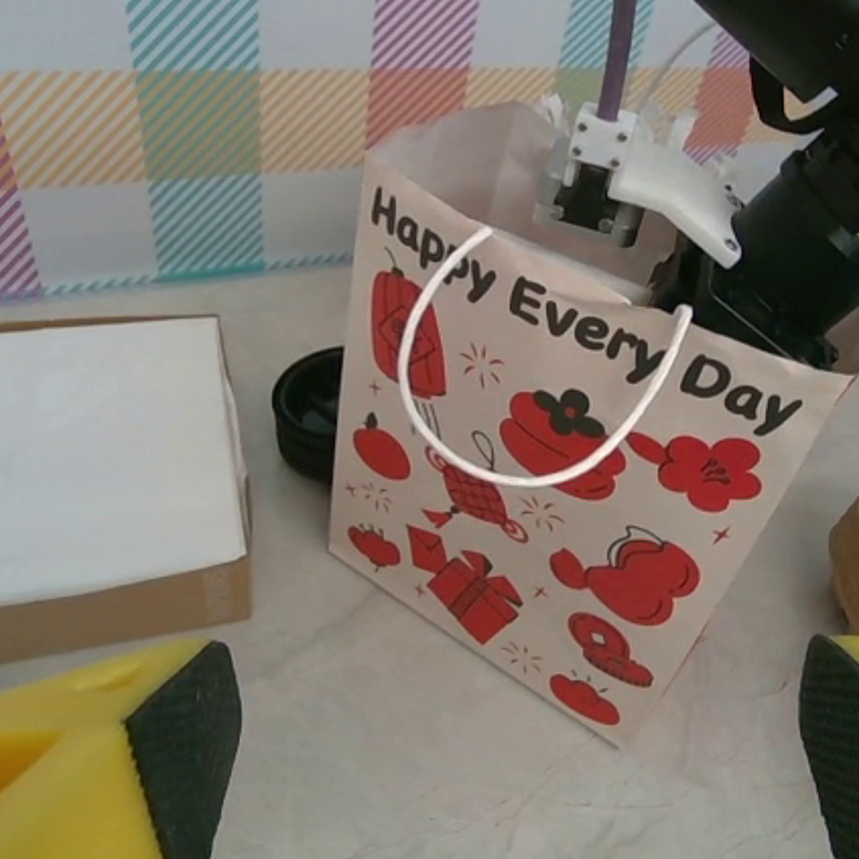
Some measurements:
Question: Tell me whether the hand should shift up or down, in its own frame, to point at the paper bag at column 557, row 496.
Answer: down

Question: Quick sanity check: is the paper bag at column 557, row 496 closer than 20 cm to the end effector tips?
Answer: no

